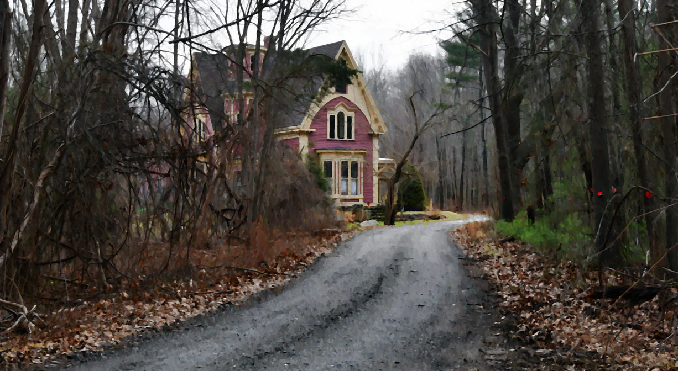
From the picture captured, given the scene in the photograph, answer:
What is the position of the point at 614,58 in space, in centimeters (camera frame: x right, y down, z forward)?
(603, -277, 1319)

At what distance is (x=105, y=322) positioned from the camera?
8727 mm

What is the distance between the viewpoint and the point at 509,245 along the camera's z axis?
693 inches

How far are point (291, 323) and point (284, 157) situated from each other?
13.6 m

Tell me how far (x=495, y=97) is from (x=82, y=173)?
14161mm

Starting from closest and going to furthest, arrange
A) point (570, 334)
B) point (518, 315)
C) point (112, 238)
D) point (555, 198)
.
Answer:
point (570, 334), point (518, 315), point (112, 238), point (555, 198)

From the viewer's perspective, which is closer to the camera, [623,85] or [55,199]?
[55,199]

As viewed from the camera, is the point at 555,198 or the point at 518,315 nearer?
the point at 518,315

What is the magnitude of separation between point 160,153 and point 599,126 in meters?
8.35

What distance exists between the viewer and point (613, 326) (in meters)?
8.44

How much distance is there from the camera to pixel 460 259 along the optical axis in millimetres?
16188

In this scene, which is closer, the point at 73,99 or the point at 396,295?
the point at 73,99

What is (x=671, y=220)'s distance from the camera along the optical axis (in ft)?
32.6

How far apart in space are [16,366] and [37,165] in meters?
3.76

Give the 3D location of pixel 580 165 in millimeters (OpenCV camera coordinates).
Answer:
(5947, -496, 14828)

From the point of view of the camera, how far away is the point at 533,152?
20422 mm

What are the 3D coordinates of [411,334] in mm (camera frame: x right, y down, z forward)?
(1006, 2061, 8344)

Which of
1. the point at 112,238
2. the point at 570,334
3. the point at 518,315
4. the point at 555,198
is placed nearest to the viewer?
the point at 570,334

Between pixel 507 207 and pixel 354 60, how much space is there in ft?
52.0

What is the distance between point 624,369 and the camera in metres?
6.49

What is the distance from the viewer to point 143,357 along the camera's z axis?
7.12 metres

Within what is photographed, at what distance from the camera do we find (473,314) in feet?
31.5

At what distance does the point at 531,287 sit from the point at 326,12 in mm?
11281
